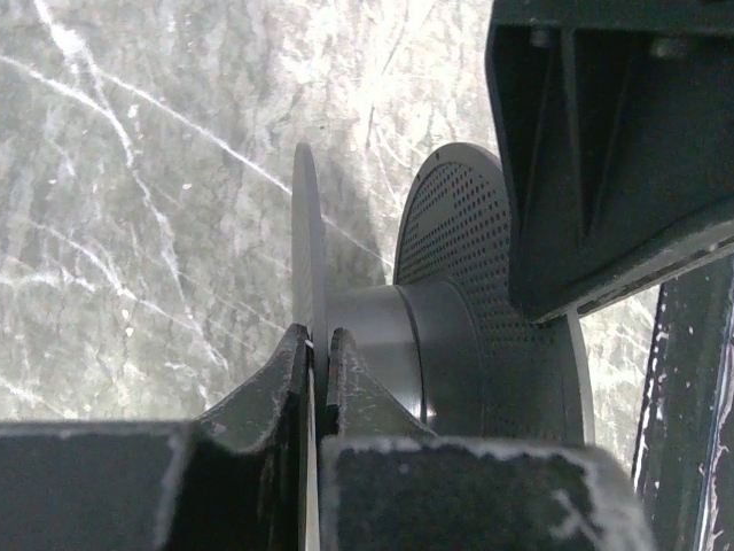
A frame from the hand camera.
Prompt: Guess how far the surface at (727,185) is from the lens. Answer in millimeters.
Response: I'd estimate 80 mm.

Prompt: Could you estimate how far the surface at (29,312) is from the camera? Answer in millimeters.
Response: Approximately 274 mm.

Prompt: Relative to the surface at (39,458), how far back does the surface at (67,287) sit? Answer in millimeters.
Response: About 248 mm further away.

